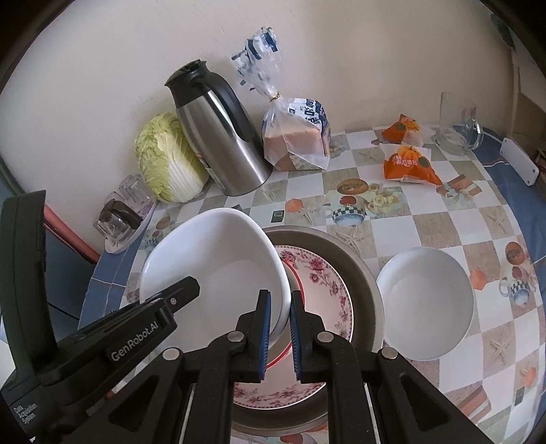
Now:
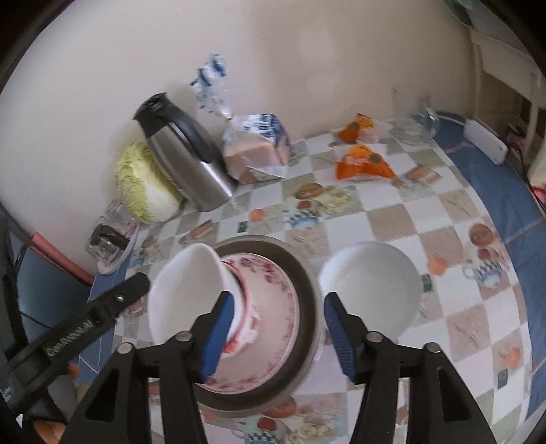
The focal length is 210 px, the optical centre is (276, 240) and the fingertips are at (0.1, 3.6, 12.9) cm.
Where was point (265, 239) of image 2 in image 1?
[312, 232]
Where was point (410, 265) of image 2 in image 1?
[465, 277]
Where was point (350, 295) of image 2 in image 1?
[403, 302]
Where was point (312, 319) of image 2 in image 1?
[367, 326]
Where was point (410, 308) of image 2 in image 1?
[463, 321]
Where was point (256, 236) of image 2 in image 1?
[300, 228]
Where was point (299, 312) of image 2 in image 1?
[353, 318]
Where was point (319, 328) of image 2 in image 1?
[376, 337]
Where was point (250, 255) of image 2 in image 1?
[294, 249]
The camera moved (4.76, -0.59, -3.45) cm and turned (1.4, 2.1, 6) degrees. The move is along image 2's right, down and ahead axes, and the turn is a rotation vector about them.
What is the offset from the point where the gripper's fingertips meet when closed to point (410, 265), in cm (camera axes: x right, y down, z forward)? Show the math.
In image 1: (465, 277)
Lens distortion: too large to triangulate
Depth by eye ≈ 19.1 cm
Right of the camera ≈ 14.3 cm
Down from the camera ≈ 2.6 cm
Offset = (right, down, depth) - fingertips = (14.3, 2.6, 19.1) - (0.1, 3.6, 12.9) = (14.2, -1.0, 6.2) cm
Would closing now pinch that exact spot? no
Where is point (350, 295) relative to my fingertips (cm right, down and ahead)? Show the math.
In image 1: (403, 302)
Lens distortion: too large to triangulate
Depth by eye ≈ 22.9 cm
Right of the camera ≈ 8.6 cm
Down from the camera ≈ 6.3 cm
Offset = (right, down, depth) - fingertips = (8.6, 6.3, 22.9) - (0.1, 3.6, 12.9) = (8.5, 2.7, 10.0) cm
Would closing now pinch that exact spot? no
